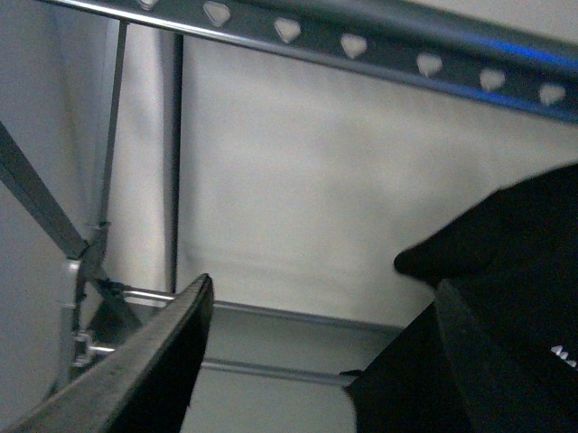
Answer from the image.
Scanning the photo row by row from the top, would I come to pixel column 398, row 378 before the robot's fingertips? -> no
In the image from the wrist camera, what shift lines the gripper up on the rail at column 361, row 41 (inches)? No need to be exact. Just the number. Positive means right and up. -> [+2, +2]
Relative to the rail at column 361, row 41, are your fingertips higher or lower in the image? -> lower
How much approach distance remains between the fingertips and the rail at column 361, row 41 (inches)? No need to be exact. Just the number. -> 10
